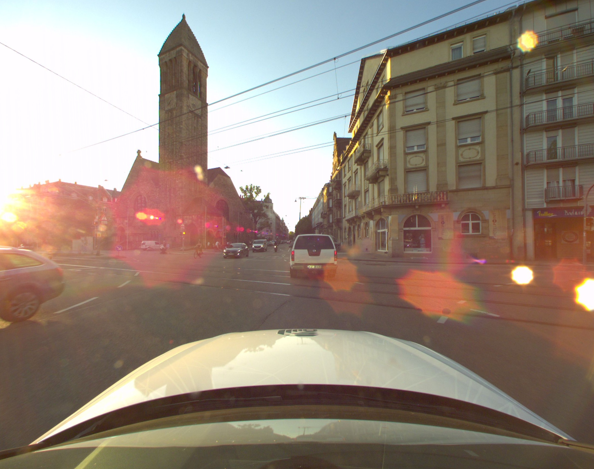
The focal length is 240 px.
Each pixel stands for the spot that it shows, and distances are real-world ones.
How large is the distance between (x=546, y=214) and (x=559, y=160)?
3.79m

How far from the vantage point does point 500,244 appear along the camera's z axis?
18831 millimetres

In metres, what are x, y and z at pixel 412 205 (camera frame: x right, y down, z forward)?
(10.05, -2.46, 21.16)

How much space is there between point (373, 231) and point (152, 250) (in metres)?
38.2

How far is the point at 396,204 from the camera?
70.6ft

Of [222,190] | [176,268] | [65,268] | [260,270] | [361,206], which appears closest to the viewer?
[65,268]

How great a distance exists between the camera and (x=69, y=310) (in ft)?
17.9

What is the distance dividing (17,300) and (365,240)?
29.4 m

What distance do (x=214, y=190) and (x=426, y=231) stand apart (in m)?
50.4

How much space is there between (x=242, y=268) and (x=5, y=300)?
9462 millimetres

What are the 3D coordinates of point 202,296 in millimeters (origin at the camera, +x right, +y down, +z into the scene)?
(-2669, 1726, 6791)

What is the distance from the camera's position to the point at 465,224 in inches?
954

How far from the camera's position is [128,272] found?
39.7ft

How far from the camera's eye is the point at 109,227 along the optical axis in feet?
191

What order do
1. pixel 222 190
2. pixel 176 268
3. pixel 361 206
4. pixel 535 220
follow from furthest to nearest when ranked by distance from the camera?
pixel 222 190
pixel 361 206
pixel 535 220
pixel 176 268

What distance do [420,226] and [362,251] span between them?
10.6 meters

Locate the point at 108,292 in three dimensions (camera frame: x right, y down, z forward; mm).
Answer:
(-5800, 1769, 7351)

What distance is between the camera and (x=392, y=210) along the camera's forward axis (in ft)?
72.4

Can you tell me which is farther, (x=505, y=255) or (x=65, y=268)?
(x=505, y=255)

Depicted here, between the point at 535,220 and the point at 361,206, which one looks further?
the point at 361,206

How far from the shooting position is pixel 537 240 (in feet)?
74.1

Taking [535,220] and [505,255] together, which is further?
[535,220]

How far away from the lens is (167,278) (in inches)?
398
